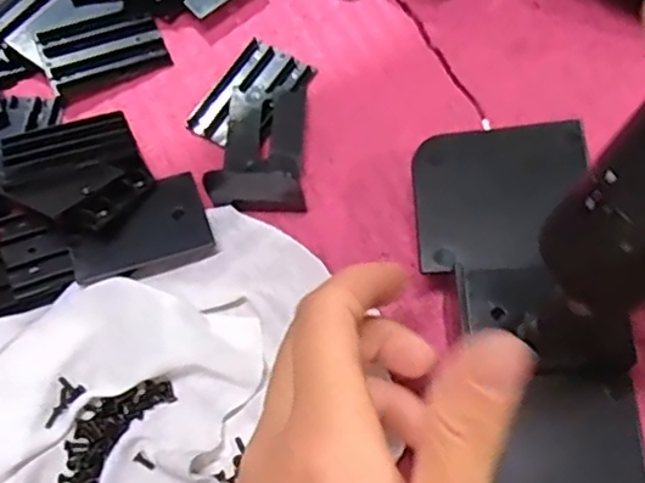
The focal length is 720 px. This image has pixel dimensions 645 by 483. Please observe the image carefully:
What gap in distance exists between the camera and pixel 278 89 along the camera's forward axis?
1.034 feet

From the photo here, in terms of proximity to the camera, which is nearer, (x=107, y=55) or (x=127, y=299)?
(x=127, y=299)

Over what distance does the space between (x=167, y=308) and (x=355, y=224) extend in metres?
0.085

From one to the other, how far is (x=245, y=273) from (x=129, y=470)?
0.086 m

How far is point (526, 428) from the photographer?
26.0 centimetres

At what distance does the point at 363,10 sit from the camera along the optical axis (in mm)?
340

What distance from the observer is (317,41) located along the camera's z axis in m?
0.337

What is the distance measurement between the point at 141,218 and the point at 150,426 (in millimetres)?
82

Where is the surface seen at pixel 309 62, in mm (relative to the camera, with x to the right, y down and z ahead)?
(-6, -83, 333)

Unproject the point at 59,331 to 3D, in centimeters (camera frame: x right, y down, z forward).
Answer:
(-10.3, 3.5, 28.0)

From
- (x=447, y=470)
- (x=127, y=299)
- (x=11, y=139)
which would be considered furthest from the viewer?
(x=11, y=139)

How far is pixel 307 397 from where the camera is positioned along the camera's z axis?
188 mm

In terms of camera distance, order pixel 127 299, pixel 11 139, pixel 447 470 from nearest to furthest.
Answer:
pixel 447 470 < pixel 127 299 < pixel 11 139

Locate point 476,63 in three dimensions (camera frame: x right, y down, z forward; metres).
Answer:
(0.070, -0.080, 0.324)

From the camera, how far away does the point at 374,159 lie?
309mm

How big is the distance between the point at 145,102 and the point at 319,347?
0.183m

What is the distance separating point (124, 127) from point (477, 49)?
162 millimetres

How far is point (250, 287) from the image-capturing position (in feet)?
0.934

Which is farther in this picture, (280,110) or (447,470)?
(280,110)

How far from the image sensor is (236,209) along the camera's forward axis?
299mm

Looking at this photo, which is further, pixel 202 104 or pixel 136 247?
pixel 202 104

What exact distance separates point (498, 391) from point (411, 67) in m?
0.192

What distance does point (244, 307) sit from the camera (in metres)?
0.286
